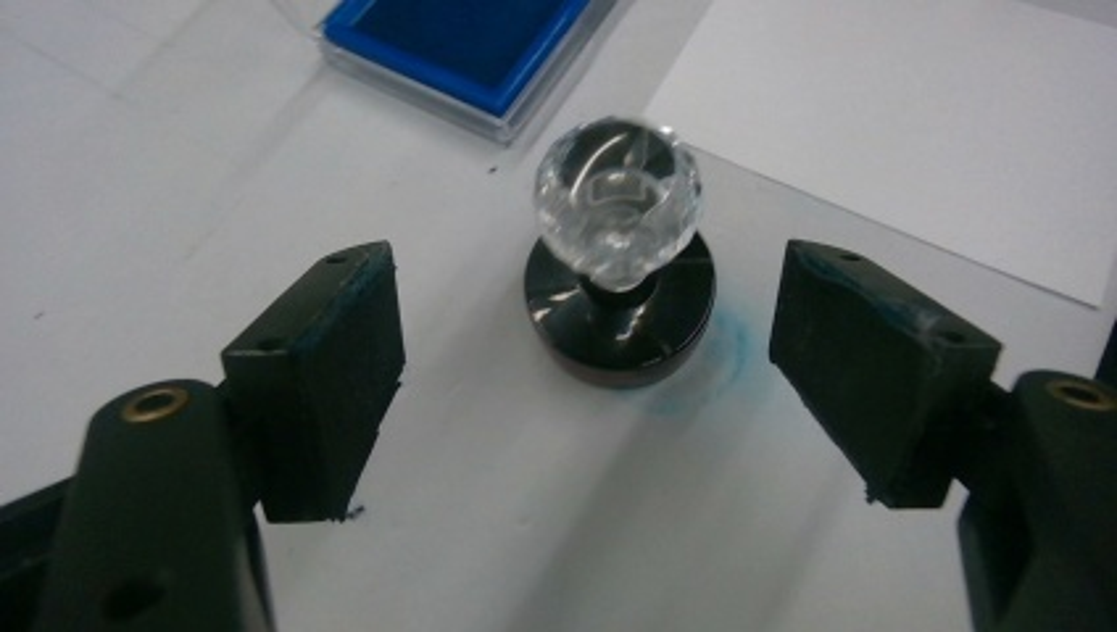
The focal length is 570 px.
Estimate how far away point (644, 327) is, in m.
0.155
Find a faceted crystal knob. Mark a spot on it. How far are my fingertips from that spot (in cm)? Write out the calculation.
Where the fingertips would meet: pixel (584, 291), depth ~ 10.8 cm
Faceted crystal knob: pixel (617, 188), depth ~ 12.1 cm
Forward = object depth - fingertip depth = 12.1 - 10.8 = 1.3 cm
Right of the fingertips ~ 0.8 cm
Down from the fingertips ~ -2.2 cm
Straight-line distance = sqrt(forward**2 + right**2 + down**2) = sqrt(1.3**2 + 0.8**2 + (-2.2)**2) = 2.7 cm
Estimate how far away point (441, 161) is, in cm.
20.4
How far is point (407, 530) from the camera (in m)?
0.161
